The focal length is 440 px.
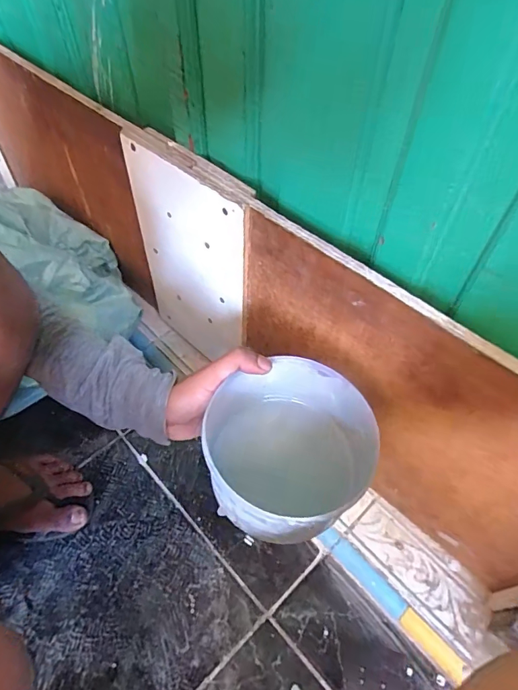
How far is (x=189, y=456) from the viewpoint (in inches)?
24.04

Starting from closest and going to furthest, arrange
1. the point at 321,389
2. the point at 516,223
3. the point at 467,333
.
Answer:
the point at 516,223 < the point at 467,333 < the point at 321,389

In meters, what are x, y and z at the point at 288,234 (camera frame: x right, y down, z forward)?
(0.026, -0.097, 0.384)

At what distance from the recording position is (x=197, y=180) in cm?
42.3

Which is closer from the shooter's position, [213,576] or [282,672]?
[282,672]

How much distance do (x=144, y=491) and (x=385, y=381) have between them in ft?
1.180

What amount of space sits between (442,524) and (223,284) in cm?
37.0

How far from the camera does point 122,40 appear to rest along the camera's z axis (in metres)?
0.483

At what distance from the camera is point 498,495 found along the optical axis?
0.392 meters

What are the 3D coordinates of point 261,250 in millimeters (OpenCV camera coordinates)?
(2, -92, 428)

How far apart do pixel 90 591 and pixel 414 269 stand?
0.502 m

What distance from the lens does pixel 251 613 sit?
0.503 m

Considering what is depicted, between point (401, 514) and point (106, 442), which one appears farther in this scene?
point (106, 442)

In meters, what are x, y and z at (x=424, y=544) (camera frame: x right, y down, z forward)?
(0.200, 0.242, 0.531)

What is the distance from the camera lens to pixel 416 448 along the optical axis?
44.3 cm

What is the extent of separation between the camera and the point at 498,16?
0.783ft

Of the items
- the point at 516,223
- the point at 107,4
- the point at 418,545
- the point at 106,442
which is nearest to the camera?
the point at 516,223

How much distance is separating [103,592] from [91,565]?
0.036m

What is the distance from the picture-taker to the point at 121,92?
54.7cm

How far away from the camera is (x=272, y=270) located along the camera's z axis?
1.430 feet

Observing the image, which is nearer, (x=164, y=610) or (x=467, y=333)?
(x=467, y=333)

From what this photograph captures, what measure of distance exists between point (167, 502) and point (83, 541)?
0.110m

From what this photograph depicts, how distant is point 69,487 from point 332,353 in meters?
0.373
